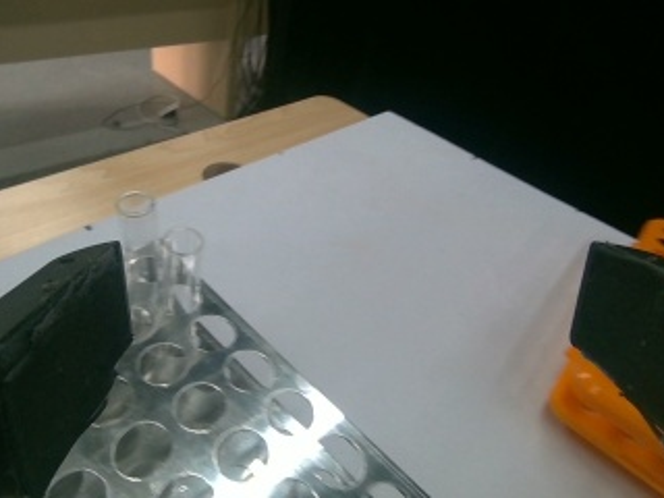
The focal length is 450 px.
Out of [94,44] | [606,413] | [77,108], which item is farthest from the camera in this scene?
[77,108]

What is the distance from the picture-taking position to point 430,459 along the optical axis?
243 mm

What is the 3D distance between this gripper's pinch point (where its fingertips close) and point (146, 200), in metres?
0.103

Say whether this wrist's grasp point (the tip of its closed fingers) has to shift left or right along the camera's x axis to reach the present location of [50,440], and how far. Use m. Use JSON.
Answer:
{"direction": "left", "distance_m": 0.043}

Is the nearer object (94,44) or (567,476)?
(567,476)

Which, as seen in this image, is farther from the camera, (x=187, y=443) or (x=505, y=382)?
(x=505, y=382)

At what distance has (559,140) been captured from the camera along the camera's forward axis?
100.8cm

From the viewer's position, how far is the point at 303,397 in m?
0.172

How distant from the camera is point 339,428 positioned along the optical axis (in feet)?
0.545

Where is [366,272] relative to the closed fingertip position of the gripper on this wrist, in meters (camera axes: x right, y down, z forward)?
(0.023, 0.012, 0.230)

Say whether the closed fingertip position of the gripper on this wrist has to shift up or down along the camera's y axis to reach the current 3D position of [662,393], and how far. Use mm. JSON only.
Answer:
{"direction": "down", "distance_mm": 18}

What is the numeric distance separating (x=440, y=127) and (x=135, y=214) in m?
1.143

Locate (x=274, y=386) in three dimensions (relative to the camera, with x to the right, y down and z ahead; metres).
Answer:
(-0.022, 0.053, 0.173)

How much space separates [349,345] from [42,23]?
1406 millimetres

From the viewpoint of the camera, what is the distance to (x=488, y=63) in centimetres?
106.7

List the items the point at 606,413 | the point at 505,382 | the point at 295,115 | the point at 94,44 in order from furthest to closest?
the point at 94,44, the point at 295,115, the point at 505,382, the point at 606,413

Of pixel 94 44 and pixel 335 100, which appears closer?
pixel 335 100

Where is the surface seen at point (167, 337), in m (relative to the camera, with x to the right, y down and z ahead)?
(-0.066, 0.035, 0.176)

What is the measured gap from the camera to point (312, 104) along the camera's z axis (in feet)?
1.946

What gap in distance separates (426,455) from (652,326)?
7.51 inches

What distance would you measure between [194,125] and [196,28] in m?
0.373

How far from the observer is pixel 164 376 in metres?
0.163

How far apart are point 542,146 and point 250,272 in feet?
3.044

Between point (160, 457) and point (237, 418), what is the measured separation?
2.8 cm

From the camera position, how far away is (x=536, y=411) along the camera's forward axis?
11.11 inches

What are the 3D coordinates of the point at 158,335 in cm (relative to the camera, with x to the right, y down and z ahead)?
(-7.0, 3.5, 17.6)

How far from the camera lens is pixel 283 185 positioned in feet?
1.333
